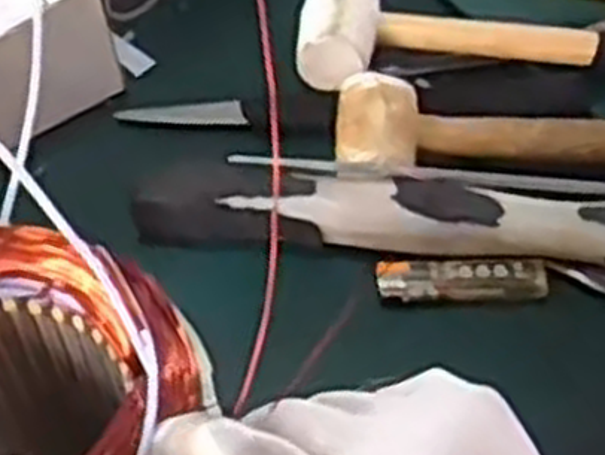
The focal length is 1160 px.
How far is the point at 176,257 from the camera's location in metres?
0.633

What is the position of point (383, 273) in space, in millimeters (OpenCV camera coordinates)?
(42, 24, 593)

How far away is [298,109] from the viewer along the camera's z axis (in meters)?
0.678

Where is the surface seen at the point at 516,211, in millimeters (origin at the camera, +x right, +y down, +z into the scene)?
(109, -8, 590)

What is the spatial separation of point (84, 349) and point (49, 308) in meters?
0.019

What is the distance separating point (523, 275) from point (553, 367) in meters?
0.050

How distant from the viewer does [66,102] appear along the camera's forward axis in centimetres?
68.6

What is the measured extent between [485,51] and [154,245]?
22.5 centimetres

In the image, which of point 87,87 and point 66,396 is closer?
point 66,396

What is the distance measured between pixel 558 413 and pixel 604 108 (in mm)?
191

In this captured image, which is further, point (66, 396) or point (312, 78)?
point (312, 78)

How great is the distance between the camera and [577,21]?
715 millimetres

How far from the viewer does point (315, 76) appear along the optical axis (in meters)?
0.674

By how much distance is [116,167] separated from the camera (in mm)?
687

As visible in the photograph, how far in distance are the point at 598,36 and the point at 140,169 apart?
0.278 metres

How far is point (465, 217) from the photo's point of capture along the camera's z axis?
23.04 inches

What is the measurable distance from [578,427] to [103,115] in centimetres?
32.7

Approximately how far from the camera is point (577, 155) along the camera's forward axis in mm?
632

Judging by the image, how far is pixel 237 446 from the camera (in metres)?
0.316

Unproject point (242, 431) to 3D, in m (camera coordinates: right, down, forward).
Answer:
(-0.017, 0.057, 0.324)
